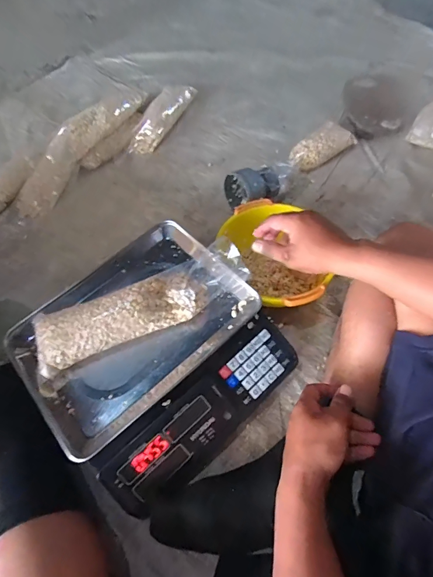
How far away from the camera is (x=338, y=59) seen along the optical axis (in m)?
1.078

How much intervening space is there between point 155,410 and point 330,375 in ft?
0.857

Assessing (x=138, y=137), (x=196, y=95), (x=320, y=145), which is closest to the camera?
(x=320, y=145)

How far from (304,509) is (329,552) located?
41 mm

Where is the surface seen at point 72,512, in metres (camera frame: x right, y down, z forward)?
(-0.184, 0.285, 0.451)

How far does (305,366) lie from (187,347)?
0.212 metres

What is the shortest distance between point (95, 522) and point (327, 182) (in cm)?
77.8

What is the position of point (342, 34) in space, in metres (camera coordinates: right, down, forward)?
(0.431, -0.866, 1.204)

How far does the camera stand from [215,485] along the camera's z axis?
0.481 m

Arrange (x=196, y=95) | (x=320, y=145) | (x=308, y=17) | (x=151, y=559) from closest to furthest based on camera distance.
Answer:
(x=151, y=559) < (x=320, y=145) < (x=196, y=95) < (x=308, y=17)

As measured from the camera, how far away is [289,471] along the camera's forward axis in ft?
1.284

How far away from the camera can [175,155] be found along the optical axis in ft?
3.004

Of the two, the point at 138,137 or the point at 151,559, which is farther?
the point at 138,137

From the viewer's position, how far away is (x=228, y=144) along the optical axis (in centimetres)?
91.5

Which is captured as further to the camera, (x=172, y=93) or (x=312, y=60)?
(x=312, y=60)

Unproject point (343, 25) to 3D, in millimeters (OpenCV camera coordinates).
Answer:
(448, -928, 1247)

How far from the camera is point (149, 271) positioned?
0.592 m

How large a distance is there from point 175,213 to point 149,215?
0.061 m

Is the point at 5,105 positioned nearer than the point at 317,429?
No

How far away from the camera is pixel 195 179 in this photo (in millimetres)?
863

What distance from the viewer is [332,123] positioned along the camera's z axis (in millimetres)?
861

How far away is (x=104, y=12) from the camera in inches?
58.57

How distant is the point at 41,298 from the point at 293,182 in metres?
0.601
